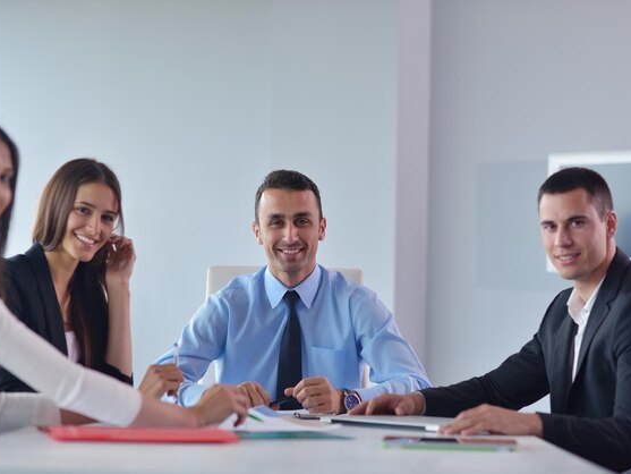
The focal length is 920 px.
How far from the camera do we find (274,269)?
3.02 metres

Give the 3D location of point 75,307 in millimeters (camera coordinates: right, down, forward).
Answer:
(-732, 216, 2788)

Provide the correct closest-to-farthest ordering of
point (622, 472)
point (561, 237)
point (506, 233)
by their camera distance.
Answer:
point (622, 472) < point (561, 237) < point (506, 233)

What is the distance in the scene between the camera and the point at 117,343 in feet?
9.22

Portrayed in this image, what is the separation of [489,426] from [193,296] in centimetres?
335

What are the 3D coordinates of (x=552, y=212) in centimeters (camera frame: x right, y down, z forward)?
(66, -7, 257)

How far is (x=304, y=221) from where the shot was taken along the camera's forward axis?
3053 mm

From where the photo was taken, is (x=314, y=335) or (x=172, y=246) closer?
(x=314, y=335)

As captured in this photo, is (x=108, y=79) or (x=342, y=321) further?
(x=108, y=79)

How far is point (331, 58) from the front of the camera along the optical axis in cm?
461

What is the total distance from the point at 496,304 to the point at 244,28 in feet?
6.56

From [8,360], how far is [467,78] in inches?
138

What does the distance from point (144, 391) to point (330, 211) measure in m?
2.61

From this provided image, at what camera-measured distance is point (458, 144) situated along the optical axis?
465cm

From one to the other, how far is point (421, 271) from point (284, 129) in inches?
39.5

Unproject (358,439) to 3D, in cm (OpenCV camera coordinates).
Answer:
(8, 38, 171)

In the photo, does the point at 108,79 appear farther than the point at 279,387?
Yes

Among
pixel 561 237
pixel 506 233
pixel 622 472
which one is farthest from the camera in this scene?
pixel 506 233

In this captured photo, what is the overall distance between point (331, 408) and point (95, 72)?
3526mm

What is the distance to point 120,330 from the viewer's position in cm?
282

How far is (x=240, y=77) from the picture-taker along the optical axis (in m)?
4.99

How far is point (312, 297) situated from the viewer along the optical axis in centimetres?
298

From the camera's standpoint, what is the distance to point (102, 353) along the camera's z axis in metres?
2.81
